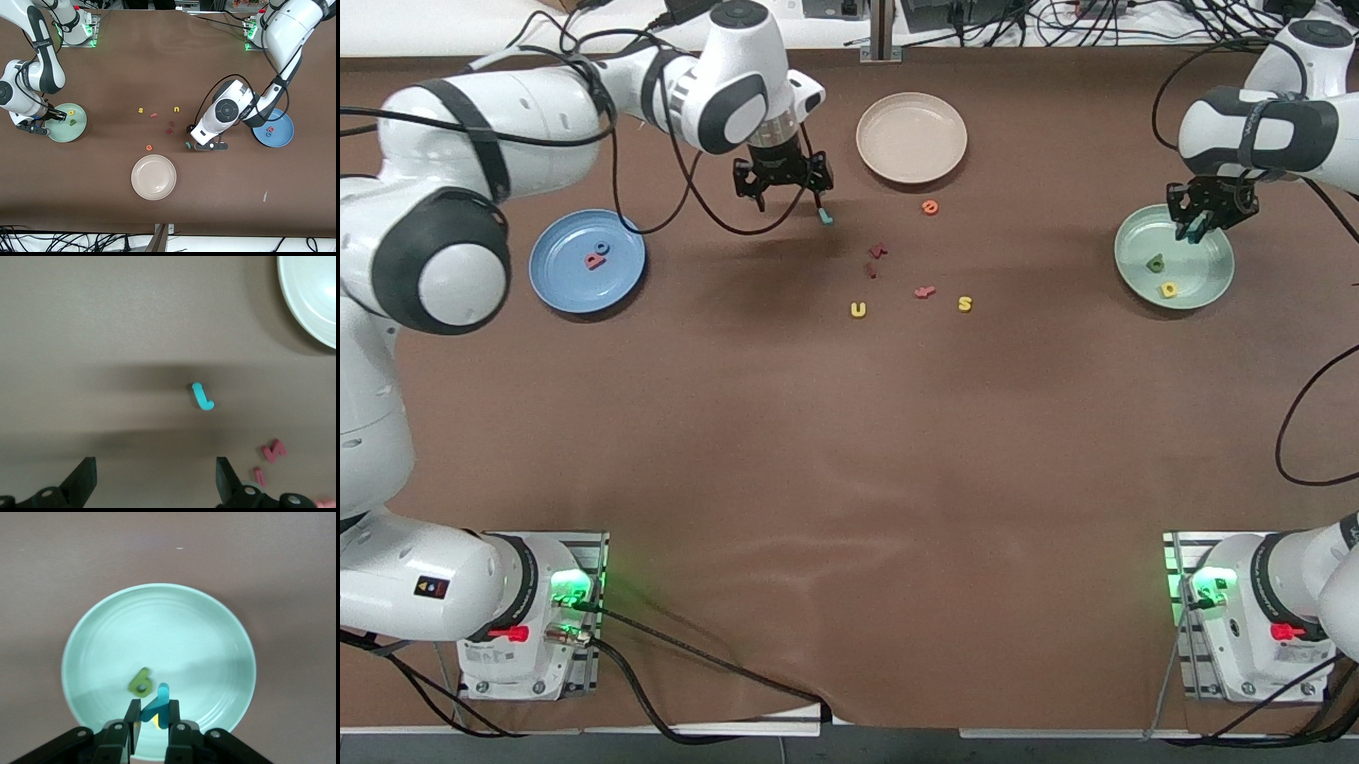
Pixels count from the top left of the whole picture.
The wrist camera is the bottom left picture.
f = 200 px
Operator: distance from camera to point (283, 609)?
Robot: 21.8 cm.
Operator: The green plate at (105, 628) — depth?
Robot: 21.0 cm.
Operator: Depth estimate for point (153, 635), please.
Robot: 21.7 cm.
Operator: Estimate how far from the lens point (152, 647) is.
Robot: 22.1 cm.
Operator: So how far away from us is point (184, 752) in this picture?
Robot: 9.0 cm.
Operator: Need depth of point (93, 593) from the camera.
Robot: 21.2 cm.
